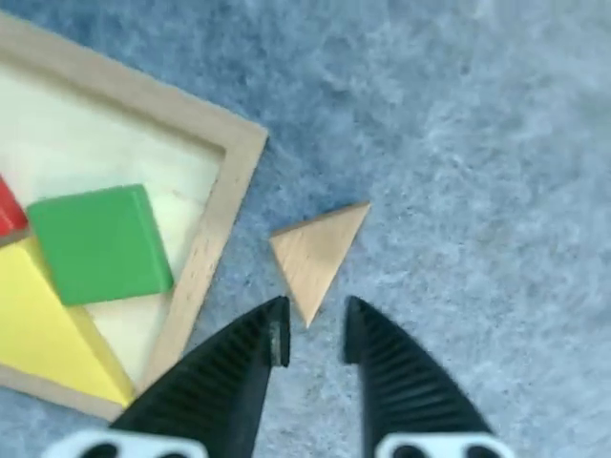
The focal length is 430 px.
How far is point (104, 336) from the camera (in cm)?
15.2
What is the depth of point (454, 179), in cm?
13.7
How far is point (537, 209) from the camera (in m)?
0.140
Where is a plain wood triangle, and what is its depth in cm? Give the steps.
Location: (317, 251)
Edge pixels: (275, 232), (340, 265)
Size in the image = √((340 - 275)² + (265 - 232)²) = 73 px
Physical size ≈ 2.4 cm
Distance = focal length · physical size / size in the image = 430 · 2.4 / 73 = 14.1 cm
